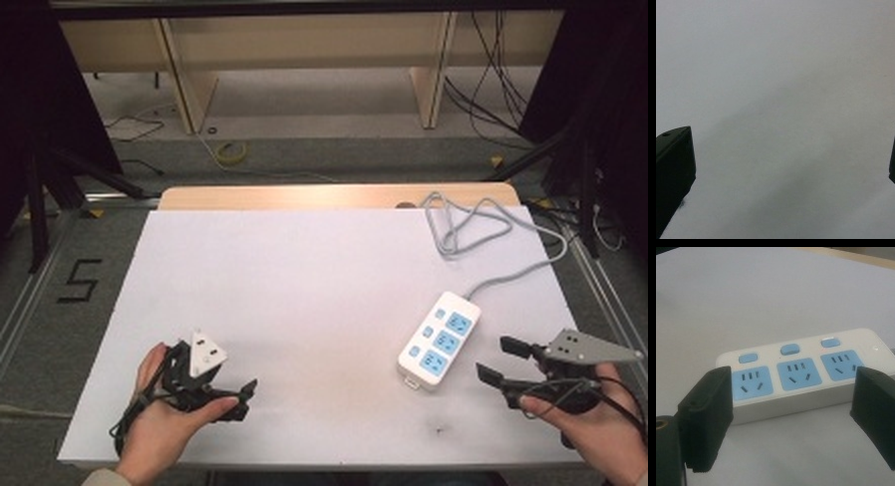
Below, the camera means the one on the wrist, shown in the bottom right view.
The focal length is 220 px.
Is the power strip @ (802,375) or is the spot at pixel (719,373) the farther one from the camera? Tell me briefly. -> The power strip @ (802,375) is the more distant one.
Is the spot at pixel (773,273) or is the spot at pixel (697,420) the farther one from the camera? Tell me briefly. -> The spot at pixel (773,273) is the more distant one.
Is the spot at pixel (783,439) or is the spot at pixel (779,269) the farther one from the camera? Tell me briefly. -> The spot at pixel (779,269) is the more distant one.
Is the spot at pixel (671,436) or is the spot at pixel (773,469) the farther one from the camera? Tell me briefly. -> The spot at pixel (773,469) is the more distant one.
distance the power strip @ (802,375) and the spot at pixel (773,273)
Tell me briefly. -> 29.5 centimeters
